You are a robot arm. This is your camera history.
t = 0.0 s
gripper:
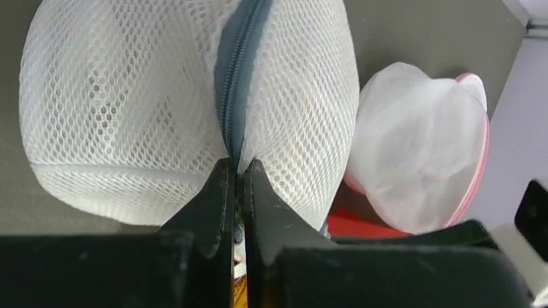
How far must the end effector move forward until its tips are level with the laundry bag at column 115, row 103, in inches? 1.0 inches.
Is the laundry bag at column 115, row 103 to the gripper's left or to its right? Left.
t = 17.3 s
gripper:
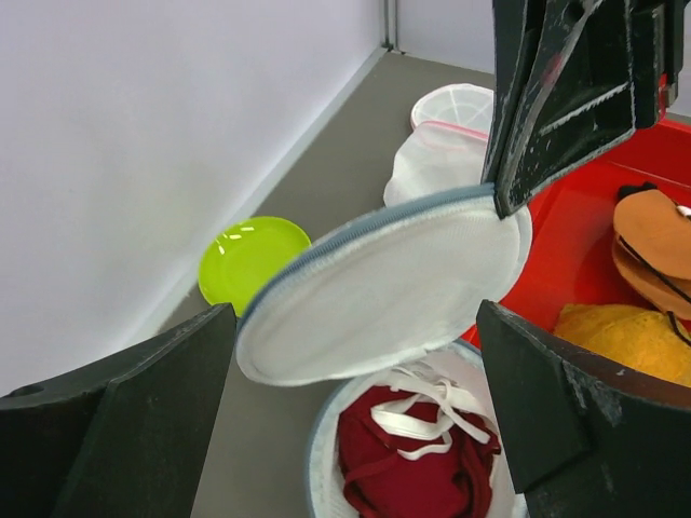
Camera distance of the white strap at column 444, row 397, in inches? 13.7 inches.
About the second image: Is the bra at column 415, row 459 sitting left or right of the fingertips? Right.
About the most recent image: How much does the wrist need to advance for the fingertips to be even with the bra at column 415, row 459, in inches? 0.5 inches.
